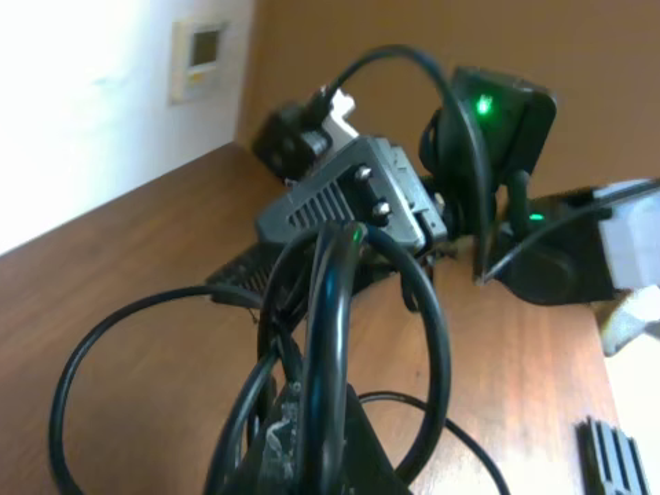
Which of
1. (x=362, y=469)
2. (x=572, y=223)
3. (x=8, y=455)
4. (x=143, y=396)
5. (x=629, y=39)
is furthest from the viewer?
(x=629, y=39)

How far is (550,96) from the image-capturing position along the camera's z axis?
261mm

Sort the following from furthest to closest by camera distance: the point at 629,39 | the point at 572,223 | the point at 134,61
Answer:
the point at 629,39, the point at 134,61, the point at 572,223

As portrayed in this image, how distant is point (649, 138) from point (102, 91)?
821 mm

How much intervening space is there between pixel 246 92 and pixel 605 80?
2.169 ft

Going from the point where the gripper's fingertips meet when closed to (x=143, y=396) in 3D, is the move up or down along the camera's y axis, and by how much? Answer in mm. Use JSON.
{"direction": "down", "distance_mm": 116}

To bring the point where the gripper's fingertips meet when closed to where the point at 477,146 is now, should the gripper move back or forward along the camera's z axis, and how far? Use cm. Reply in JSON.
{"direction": "forward", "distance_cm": 16.4}

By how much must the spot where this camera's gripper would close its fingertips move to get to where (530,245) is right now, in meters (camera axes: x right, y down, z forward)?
(0.126, -0.035, 0.182)

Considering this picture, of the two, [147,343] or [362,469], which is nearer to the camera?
[362,469]

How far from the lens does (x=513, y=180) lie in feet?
0.920

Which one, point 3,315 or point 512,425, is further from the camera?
point 512,425

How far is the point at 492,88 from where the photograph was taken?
26.2 centimetres

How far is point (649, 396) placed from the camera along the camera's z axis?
6.601 ft

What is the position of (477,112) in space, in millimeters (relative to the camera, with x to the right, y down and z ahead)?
(89, -82, 270)

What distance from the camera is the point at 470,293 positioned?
2.482ft

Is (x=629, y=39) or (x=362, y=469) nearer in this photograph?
(x=362, y=469)

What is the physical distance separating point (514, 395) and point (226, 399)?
37.6 centimetres

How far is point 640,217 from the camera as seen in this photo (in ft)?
0.838

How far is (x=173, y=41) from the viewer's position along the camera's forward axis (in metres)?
0.673

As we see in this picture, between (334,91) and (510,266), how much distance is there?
156 mm

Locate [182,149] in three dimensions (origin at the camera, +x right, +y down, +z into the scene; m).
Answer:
(-0.273, -0.181, 0.821)

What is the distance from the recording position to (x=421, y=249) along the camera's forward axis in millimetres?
219

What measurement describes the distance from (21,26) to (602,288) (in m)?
0.577

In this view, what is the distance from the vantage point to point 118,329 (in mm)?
501

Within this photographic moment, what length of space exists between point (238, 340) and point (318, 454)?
494 mm

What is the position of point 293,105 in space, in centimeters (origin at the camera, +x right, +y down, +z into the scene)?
(-2.3, -8.9, 28.1)

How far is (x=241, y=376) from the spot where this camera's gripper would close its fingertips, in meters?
0.428
